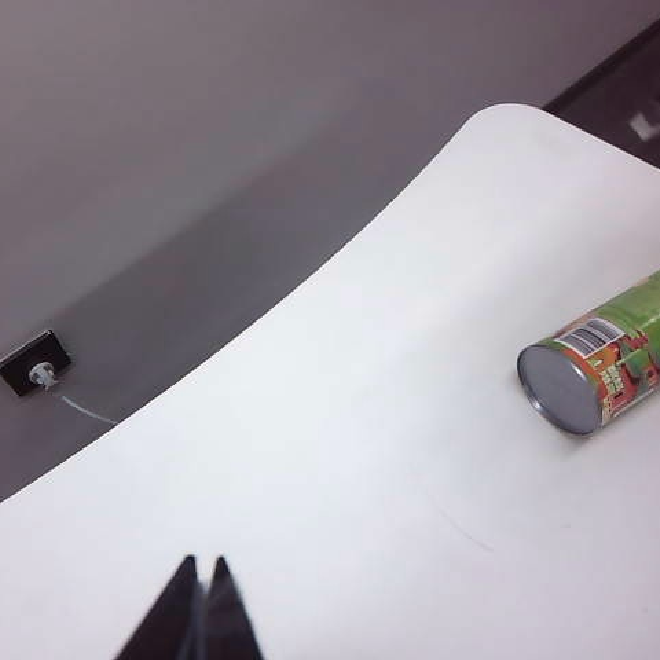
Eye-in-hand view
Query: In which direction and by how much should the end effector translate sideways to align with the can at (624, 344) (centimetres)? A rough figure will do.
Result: The lateral shift required before the jaws line up with the can at (624, 344) is 23 centimetres to the right.
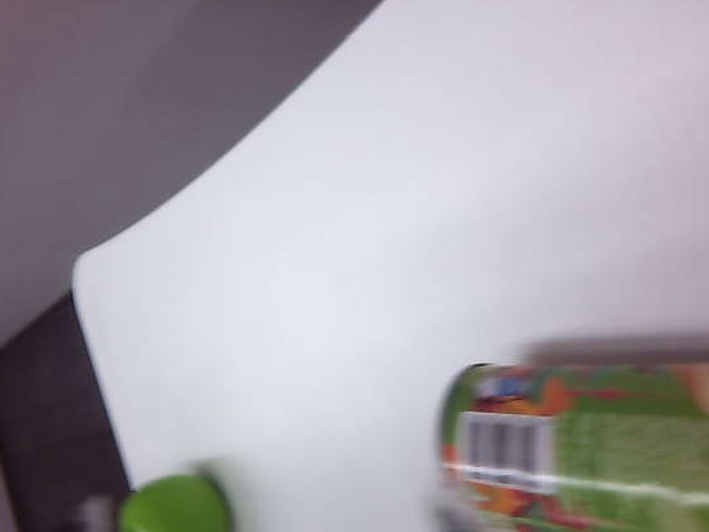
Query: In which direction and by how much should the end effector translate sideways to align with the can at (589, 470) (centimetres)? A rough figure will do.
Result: The lateral shift required before the jaws line up with the can at (589, 470) is 9 centimetres to the right.
